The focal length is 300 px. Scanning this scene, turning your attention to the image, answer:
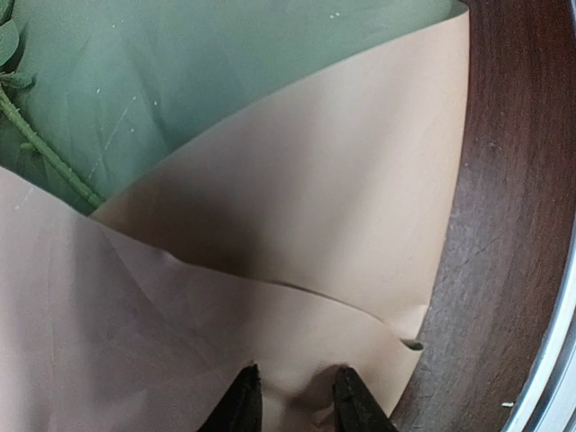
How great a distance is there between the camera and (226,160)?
9.4cm

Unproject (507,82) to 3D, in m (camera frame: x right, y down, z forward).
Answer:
(0.086, -0.058, 0.093)

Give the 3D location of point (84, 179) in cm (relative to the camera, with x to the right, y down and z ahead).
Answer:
(-9.2, -2.0, 10.8)

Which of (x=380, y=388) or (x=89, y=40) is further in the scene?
(x=89, y=40)

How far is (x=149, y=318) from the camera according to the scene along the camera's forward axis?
9.7 centimetres

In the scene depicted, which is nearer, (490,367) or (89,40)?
(490,367)

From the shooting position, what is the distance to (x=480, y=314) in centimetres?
9.2

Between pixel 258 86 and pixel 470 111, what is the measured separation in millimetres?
79

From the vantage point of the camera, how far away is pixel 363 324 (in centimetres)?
9.1

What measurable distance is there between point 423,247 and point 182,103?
0.10 m

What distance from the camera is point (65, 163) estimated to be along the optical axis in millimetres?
109

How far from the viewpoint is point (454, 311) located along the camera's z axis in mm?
93

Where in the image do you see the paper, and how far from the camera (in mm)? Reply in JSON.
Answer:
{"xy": [315, 225], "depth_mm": 91}

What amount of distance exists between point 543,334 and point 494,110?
3.59 inches

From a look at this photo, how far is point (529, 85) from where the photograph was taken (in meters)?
0.09

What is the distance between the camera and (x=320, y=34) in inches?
3.99

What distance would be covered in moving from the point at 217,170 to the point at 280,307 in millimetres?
48
